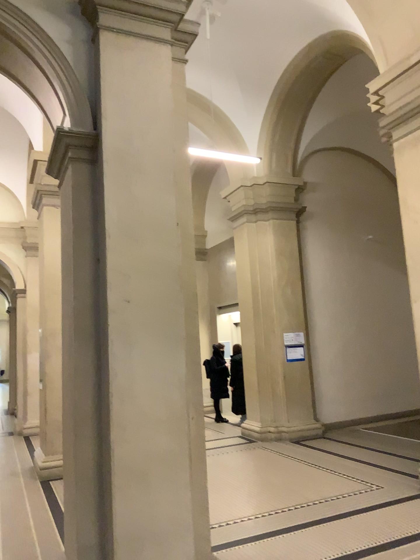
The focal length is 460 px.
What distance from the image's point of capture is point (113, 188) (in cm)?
314

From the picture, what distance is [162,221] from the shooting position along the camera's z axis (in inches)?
128

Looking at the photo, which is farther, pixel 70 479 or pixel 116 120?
pixel 116 120

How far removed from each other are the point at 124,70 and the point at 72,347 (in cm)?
197

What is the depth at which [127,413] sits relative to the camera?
293cm

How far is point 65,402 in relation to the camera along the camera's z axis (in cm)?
308

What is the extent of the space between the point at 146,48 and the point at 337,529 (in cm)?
423

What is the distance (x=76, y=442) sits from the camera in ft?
9.85

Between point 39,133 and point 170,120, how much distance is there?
1175mm

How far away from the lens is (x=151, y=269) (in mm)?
3143

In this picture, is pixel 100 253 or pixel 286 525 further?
pixel 286 525

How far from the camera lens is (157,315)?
3121 mm

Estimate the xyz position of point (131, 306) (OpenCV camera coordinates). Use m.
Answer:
(-0.51, 0.21, 3.04)

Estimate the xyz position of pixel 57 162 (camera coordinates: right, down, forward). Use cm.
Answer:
(-113, -83, 346)

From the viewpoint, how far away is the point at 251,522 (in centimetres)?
425

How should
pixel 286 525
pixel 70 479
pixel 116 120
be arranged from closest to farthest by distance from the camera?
pixel 70 479 → pixel 116 120 → pixel 286 525

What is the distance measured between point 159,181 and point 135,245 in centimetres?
51

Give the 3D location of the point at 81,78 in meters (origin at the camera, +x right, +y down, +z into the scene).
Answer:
(-0.92, -1.40, 3.34)

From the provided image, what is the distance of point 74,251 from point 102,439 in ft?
4.19

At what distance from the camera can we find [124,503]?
2854 mm

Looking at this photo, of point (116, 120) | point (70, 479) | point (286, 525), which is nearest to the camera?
point (70, 479)

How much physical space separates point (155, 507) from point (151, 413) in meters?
0.57
